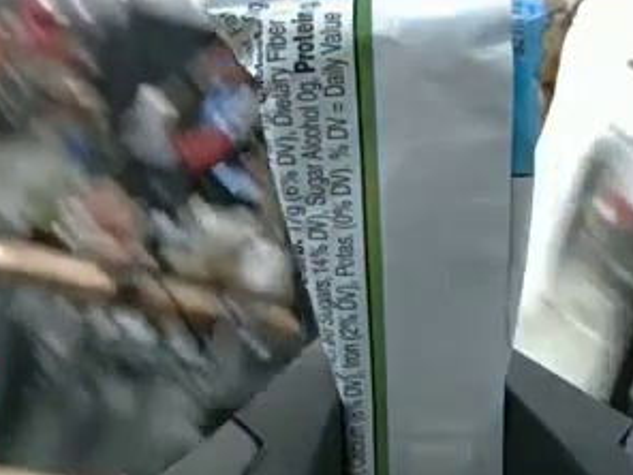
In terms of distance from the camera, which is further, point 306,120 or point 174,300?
point 174,300

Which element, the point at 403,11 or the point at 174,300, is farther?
the point at 174,300

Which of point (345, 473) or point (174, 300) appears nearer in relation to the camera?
point (345, 473)

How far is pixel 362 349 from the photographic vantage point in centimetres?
8.1

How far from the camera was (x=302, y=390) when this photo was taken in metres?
0.083

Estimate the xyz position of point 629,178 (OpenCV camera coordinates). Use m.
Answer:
(1.476, -0.277, 3.171)

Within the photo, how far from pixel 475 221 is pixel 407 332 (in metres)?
0.015

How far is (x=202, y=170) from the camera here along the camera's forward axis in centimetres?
233.9

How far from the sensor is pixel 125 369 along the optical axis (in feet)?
8.910

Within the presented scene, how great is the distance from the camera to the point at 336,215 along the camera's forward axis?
3.07 inches

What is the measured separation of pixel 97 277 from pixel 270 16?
5.768 ft

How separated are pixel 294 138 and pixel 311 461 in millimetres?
34

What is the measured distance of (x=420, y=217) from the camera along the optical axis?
0.077m

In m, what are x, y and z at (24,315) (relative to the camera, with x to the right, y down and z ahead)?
(-0.880, 0.237, 2.145)

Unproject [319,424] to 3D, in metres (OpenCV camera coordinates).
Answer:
(0.000, 0.020, 0.074)

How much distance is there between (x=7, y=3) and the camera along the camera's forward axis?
10.965 feet

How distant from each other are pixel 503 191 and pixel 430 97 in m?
0.013

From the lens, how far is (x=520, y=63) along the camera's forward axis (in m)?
0.072

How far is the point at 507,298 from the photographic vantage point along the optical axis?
0.255 ft
